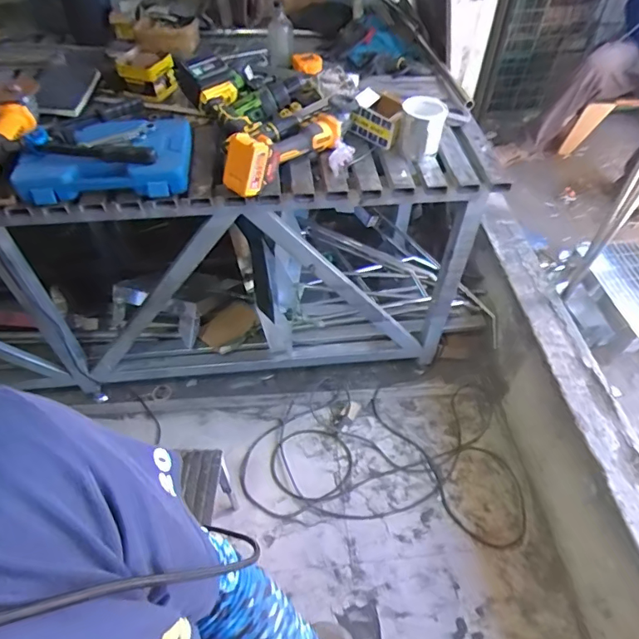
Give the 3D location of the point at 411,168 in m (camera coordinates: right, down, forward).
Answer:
(0.224, -0.368, 1.161)

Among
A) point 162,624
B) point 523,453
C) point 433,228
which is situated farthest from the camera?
point 433,228

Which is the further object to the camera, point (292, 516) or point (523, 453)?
point (523, 453)

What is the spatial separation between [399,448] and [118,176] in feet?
3.785

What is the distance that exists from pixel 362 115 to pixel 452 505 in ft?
3.796

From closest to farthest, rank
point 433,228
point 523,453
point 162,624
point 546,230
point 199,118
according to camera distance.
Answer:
point 162,624 → point 199,118 → point 523,453 → point 546,230 → point 433,228

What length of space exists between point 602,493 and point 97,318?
1.560m

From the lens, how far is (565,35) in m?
2.080

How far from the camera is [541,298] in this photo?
153.1 centimetres

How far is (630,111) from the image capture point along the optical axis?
214.6 centimetres

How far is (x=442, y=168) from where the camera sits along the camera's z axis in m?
1.179

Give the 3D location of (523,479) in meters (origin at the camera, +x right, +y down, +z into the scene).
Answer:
(0.656, 0.514, 1.542)

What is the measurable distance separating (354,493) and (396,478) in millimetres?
144

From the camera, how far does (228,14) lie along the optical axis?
1544 millimetres

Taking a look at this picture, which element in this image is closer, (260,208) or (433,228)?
(260,208)

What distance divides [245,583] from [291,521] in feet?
3.550

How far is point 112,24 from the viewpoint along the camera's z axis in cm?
149.6

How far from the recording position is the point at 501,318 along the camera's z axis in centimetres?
164.0

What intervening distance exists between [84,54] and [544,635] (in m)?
2.041

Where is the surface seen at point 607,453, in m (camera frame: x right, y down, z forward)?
(0.718, 0.333, 1.188)

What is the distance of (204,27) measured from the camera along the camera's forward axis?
147.7cm

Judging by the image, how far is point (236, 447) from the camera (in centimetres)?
158.0

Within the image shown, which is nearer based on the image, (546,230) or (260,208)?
(260,208)
